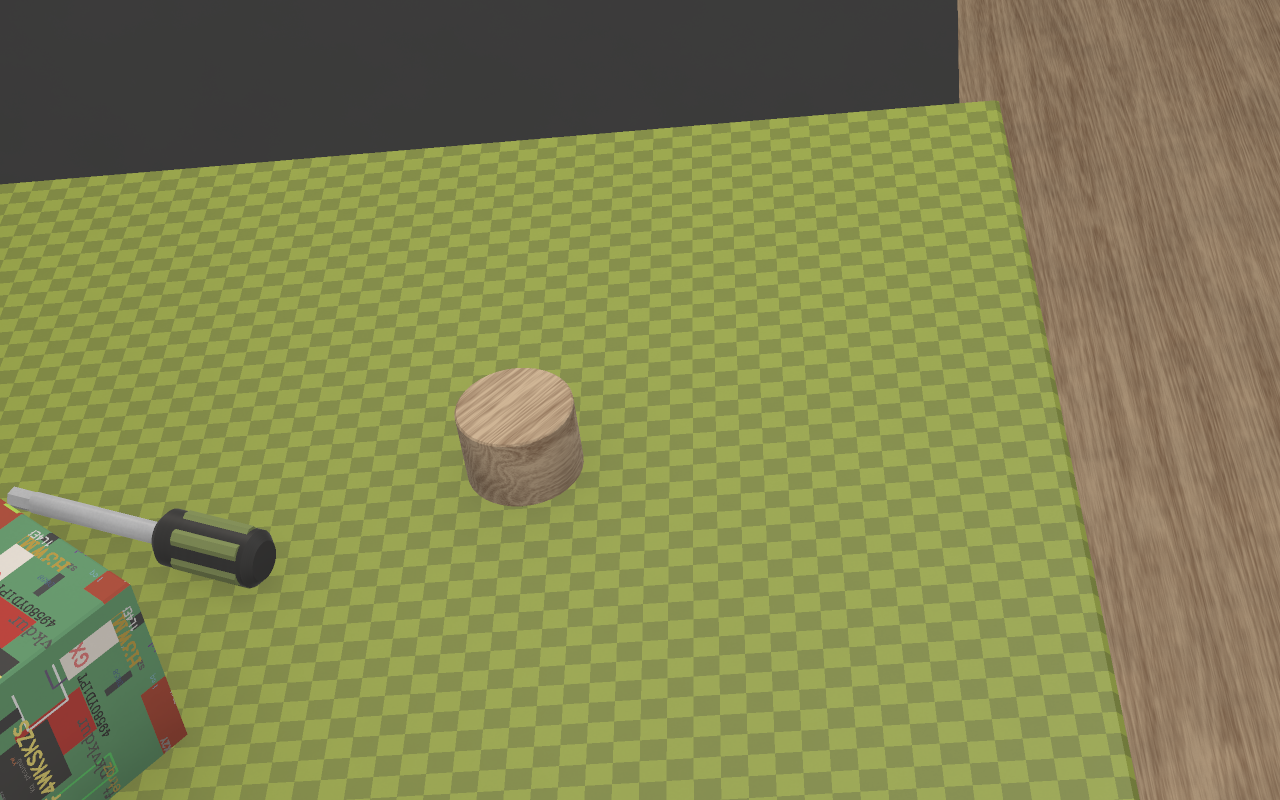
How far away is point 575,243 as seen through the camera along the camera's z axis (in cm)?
84.7

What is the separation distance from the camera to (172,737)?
66.6cm

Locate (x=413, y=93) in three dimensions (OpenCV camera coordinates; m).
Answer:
(-0.133, -0.180, 1.257)

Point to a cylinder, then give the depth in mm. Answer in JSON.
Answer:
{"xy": [519, 436], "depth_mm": 719}

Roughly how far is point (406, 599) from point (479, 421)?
66 mm

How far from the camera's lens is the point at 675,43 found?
48.51 inches

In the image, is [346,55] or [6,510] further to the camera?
[346,55]

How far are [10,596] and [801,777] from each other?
0.784 ft

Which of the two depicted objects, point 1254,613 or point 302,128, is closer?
point 302,128

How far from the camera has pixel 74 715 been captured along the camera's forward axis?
0.630 metres

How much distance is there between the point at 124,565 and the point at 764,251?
0.886ft

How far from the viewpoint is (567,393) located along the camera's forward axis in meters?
0.733

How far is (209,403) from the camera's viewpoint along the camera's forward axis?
0.797m

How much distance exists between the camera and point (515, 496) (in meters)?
0.731

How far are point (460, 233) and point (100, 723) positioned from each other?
0.290 m

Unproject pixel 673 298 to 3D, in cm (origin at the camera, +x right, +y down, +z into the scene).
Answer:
(1.3, -3.9, 81.3)

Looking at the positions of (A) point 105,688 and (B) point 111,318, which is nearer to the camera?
(A) point 105,688

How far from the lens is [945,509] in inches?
27.98
